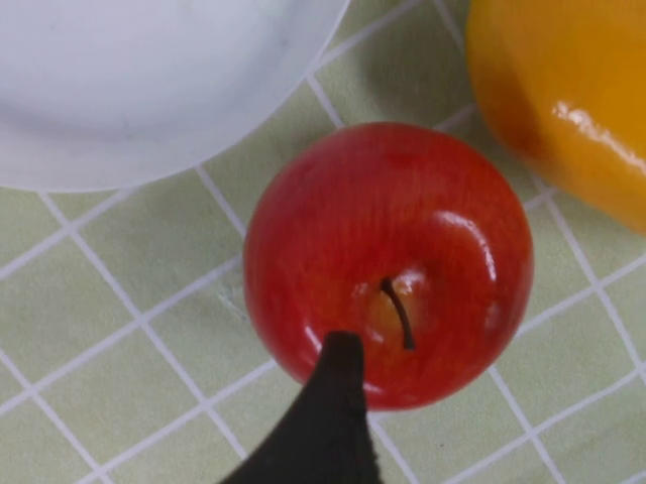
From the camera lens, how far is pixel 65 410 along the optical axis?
22.4 centimetres

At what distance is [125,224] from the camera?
21.0 centimetres

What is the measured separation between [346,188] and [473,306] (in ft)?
0.138

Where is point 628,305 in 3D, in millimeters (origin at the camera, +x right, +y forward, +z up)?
(112, 223, -20)

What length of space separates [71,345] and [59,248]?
1.39 inches

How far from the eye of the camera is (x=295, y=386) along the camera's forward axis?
22.5 cm

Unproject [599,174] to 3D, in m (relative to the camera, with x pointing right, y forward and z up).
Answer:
(0.076, 0.167, 0.020)

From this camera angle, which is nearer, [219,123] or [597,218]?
[219,123]

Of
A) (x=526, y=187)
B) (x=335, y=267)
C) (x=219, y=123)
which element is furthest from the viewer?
(x=526, y=187)

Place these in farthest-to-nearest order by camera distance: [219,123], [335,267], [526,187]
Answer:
[526,187], [219,123], [335,267]

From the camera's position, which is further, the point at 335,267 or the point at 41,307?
the point at 41,307

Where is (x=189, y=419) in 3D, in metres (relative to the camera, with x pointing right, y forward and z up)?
(-0.048, 0.226, -0.063)

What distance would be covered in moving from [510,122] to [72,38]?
0.138 m

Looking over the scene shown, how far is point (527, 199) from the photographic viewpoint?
21.3 centimetres

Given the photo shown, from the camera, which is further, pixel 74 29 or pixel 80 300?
pixel 80 300

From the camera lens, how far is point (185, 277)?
21.5 cm

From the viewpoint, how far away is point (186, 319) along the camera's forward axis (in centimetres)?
21.8

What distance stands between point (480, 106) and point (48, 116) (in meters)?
0.136

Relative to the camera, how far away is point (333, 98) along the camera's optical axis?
0.204 m

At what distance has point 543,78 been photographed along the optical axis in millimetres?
163

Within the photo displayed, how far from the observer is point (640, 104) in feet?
0.516

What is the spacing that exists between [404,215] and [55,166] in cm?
11.5
